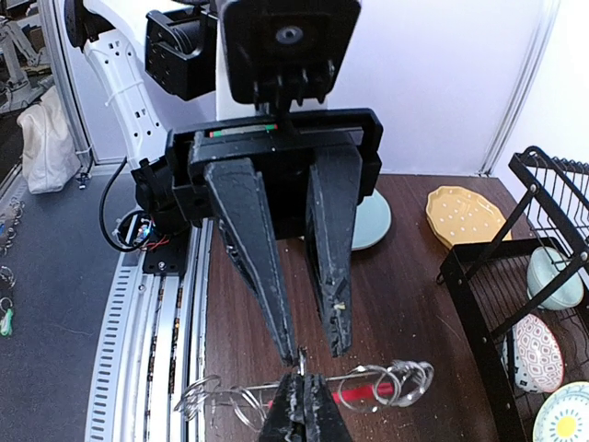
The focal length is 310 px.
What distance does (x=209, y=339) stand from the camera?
37.9 cm

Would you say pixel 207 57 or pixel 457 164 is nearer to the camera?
pixel 207 57

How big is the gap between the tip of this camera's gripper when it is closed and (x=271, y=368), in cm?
30.1

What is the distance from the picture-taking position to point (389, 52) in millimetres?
542

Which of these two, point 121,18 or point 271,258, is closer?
point 271,258

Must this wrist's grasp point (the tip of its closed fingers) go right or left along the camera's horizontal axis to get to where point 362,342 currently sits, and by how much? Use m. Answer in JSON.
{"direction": "right", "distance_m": 0.084}

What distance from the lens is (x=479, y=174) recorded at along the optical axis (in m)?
0.76

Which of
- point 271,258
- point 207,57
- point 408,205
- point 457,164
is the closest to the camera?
point 271,258

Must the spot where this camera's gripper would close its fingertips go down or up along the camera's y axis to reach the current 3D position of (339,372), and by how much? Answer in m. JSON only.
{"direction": "down", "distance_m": 0.140}

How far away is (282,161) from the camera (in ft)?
0.41

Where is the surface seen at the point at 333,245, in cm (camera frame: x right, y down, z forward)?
(1.2, 0.9, 11.0)

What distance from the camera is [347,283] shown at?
0.11m

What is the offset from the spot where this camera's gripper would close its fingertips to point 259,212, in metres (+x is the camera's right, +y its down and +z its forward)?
(-0.016, -0.057, 0.020)

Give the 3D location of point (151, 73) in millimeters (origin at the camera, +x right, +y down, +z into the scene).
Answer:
(-121, -119, 217)

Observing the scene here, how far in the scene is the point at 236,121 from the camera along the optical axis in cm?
13.3

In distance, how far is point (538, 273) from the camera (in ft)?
1.27

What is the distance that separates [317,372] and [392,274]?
20.0 centimetres

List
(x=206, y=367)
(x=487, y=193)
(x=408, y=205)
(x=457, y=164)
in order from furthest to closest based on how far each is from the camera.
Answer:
(x=457, y=164)
(x=487, y=193)
(x=408, y=205)
(x=206, y=367)

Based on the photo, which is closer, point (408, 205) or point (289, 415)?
point (289, 415)

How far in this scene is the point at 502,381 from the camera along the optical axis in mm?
292

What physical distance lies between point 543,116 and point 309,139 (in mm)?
731

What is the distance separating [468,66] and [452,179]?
0.27 m

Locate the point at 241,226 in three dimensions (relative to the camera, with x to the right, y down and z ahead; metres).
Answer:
(-0.020, 0.003, 0.110)

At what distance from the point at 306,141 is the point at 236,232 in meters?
0.05

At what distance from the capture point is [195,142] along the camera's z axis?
0.12 m

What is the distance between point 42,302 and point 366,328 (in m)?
0.50

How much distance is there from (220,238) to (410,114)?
482 mm
